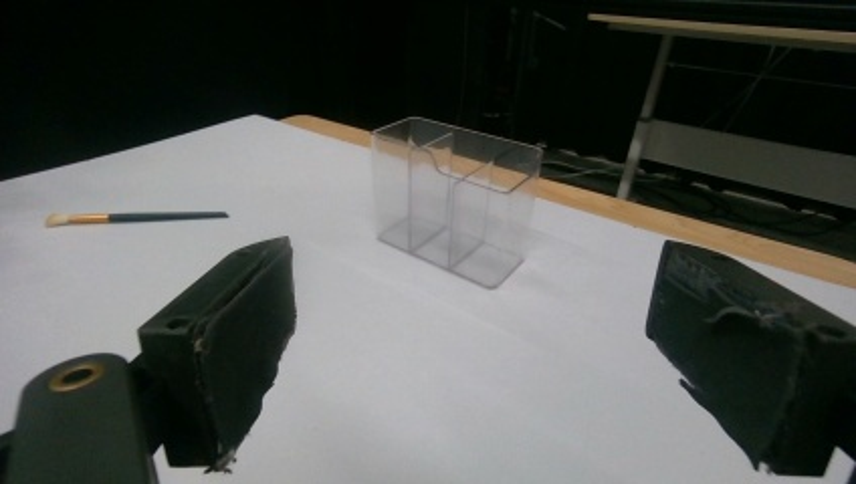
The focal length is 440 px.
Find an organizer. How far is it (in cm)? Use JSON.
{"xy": [465, 210], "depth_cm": 32.9}
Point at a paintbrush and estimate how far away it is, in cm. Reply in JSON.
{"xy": [57, 218], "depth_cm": 41.6}
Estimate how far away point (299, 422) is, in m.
0.24
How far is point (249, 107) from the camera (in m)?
1.34
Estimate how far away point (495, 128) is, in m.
1.91
